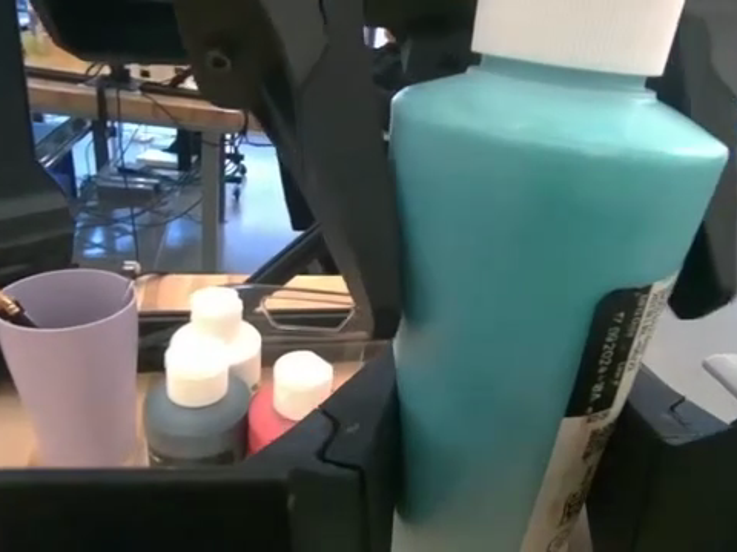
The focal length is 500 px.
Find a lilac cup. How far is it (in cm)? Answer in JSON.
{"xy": [71, 358], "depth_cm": 30.2}
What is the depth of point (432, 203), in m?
0.065
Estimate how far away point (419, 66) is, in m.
0.142
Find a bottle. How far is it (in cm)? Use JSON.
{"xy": [559, 174], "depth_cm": 5.6}
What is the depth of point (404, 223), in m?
0.071
